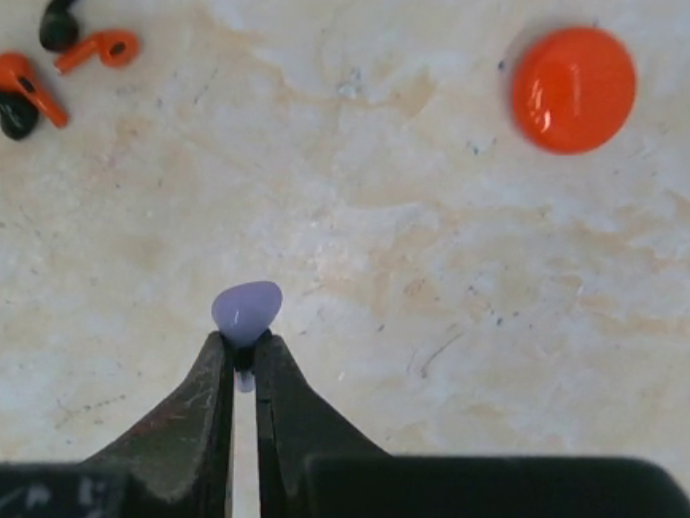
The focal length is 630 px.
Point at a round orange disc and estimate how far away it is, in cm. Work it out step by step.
Location: (571, 91)
Opposite edges: (573, 27), (573, 153)
Size in pixels = 153 − 27 = 126 px
True size ≈ 4.8 cm
Depth = focal length × true size / size in pixels = 630 × 4.8 / 126 = 24.0 cm
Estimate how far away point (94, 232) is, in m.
0.246
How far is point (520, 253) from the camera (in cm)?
27.0
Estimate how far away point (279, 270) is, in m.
0.259
